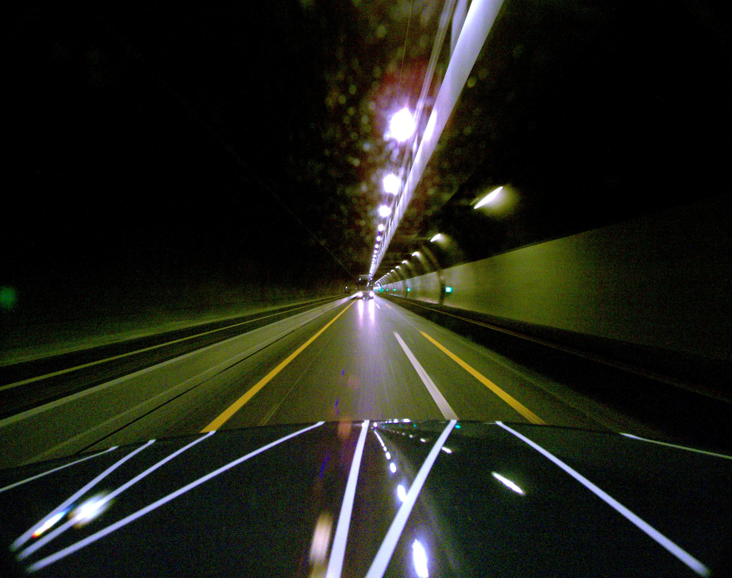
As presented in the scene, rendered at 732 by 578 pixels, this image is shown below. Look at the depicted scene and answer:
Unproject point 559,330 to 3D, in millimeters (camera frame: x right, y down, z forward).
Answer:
(6336, 1283, 8483)

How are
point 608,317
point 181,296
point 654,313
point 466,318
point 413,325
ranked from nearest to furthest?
point 654,313 < point 608,317 < point 413,325 < point 466,318 < point 181,296

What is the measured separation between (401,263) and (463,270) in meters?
19.4

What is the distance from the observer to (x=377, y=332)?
32.0 feet

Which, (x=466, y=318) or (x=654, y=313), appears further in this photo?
(x=466, y=318)

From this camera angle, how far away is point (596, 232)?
6953mm

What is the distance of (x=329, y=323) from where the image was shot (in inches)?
510

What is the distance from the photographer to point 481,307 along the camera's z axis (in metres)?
14.5

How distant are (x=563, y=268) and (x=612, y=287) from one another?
177 cm

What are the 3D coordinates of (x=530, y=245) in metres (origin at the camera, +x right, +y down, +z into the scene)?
(6.15, -1.76, 9.70)

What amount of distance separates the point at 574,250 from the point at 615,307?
2003 millimetres

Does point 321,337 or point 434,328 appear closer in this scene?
point 321,337

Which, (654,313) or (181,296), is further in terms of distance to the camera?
(181,296)

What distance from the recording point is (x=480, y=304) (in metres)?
14.8

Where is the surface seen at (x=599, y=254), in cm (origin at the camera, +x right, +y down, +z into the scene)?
(637, -101, 706)

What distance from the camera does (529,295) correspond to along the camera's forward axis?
34.1 ft

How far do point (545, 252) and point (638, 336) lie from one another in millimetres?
3895

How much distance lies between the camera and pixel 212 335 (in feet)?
33.4

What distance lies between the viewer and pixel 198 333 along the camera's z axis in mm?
11028

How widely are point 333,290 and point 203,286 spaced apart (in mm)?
60395

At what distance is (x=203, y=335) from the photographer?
10.2 metres

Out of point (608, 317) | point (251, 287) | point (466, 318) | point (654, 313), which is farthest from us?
point (251, 287)

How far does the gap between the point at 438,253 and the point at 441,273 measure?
301 cm
